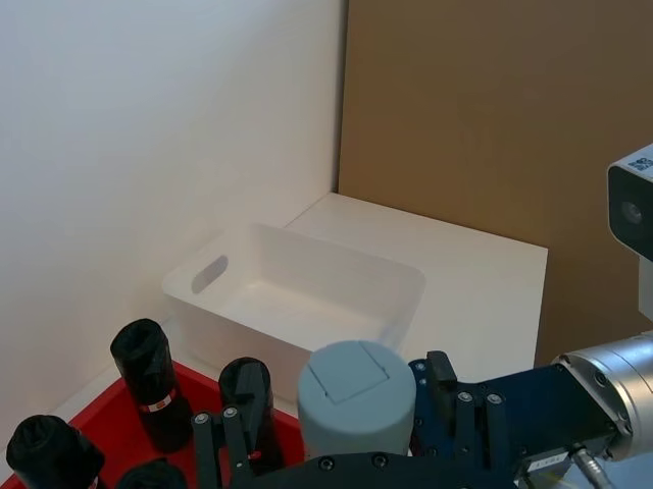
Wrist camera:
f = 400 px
> what depth is the spot at pixel (x=289, y=235) at
roughly 606 mm
> How far away does the spot at pixel (x=586, y=280) sit from the point where this was shot?
roughly 790 mm
> What's the camera's distance to the spot at pixel (x=626, y=390)?
roughly 198 mm
